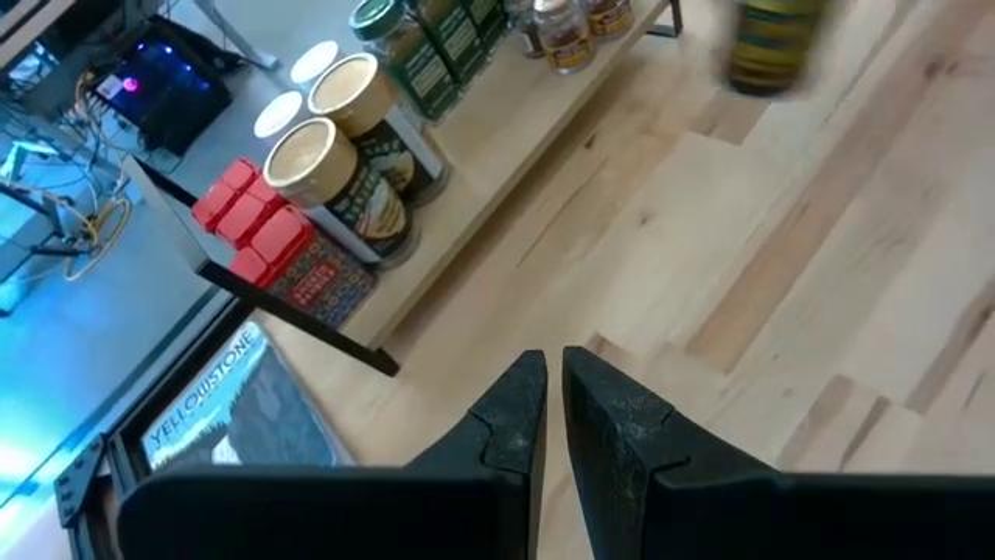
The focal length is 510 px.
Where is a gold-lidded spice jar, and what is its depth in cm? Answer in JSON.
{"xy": [316, 170], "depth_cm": 31.4}
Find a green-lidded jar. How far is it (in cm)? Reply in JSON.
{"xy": [395, 39], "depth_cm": 40.5}
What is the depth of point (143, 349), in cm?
207.2
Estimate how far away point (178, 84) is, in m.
2.661
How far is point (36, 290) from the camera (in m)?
2.747
